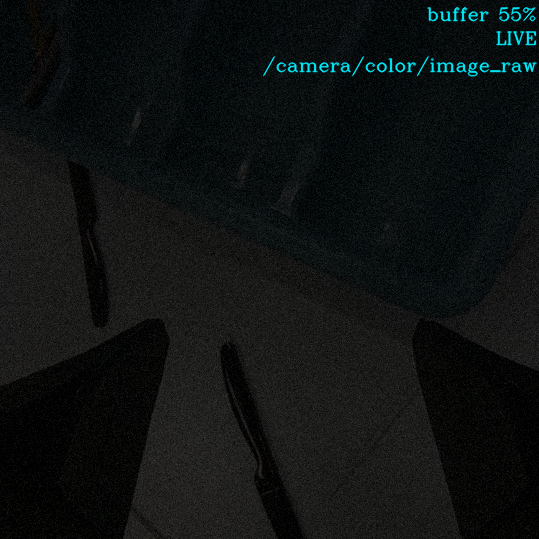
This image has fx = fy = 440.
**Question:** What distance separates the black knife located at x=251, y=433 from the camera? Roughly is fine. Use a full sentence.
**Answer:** The image puts the black knife located at x=251, y=433 at a depth of 334 mm.

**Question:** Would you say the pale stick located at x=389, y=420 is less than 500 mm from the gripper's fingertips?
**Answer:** yes

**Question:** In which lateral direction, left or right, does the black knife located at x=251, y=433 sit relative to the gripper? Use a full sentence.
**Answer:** To center on the black knife located at x=251, y=433, the arm must translate left.

